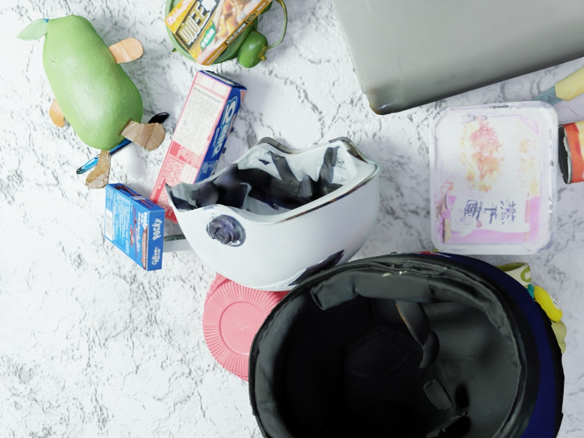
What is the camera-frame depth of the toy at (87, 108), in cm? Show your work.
Edges: (34, 20), (103, 187)
True span across the line of sight ~ 25.2 cm
Span in the image = sqrt((103 - 34)**2 + (187 - 20)**2) = 181 px
Focal length ~ 560 px
Distance from the camera = focal length * true span / span in the image = 560 * 25.2 / 181 = 78.0 cm
